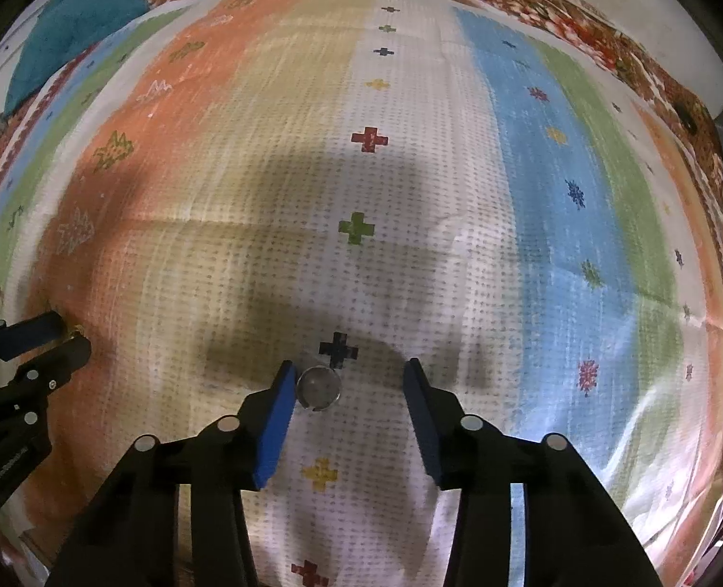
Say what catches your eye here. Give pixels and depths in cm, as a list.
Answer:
- striped cloth (523, 178): 14.9 cm

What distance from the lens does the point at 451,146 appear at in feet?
0.493

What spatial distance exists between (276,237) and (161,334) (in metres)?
0.073

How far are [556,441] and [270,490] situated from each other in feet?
0.361

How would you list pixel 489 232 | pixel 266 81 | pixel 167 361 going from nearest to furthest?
pixel 167 361, pixel 489 232, pixel 266 81

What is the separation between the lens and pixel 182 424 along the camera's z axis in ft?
0.343

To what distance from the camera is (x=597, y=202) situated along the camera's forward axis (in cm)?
15.5

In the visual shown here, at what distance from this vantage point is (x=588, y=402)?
118mm

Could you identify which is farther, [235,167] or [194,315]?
[235,167]

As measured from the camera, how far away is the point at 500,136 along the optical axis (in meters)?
0.158

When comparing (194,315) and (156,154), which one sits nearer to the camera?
(194,315)

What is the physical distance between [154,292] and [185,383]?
0.048 m

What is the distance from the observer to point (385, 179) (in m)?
0.141

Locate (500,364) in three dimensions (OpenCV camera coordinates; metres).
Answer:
(0.063, 0.032, 0.120)

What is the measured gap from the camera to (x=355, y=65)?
168 mm

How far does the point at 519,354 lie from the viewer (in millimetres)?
122

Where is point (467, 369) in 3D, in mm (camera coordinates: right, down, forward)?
(46, 33, 119)

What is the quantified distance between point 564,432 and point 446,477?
4.12 inches
